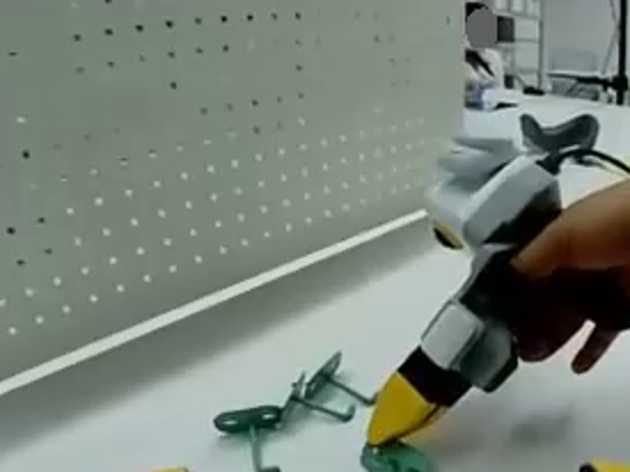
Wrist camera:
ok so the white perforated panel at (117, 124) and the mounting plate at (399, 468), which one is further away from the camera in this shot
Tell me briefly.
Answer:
the white perforated panel
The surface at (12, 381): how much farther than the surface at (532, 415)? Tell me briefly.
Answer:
Roughly 59 millimetres farther from the camera.
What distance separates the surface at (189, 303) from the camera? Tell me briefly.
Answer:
Around 437 millimetres.
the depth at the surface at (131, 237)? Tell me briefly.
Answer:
Roughly 385 millimetres.
